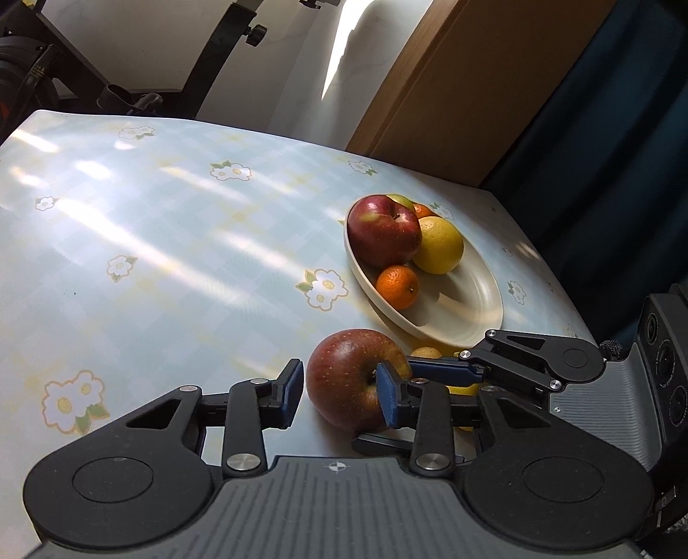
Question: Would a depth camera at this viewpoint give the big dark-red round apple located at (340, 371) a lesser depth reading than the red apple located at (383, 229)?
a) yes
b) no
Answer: a)

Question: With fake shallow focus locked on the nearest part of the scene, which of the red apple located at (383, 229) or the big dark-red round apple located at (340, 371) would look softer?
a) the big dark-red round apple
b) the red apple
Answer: b)

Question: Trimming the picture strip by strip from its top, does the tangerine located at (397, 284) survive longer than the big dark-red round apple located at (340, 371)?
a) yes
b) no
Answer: b)

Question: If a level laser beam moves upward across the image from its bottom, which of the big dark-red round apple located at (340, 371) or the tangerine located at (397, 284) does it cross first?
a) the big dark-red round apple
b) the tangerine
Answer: a)

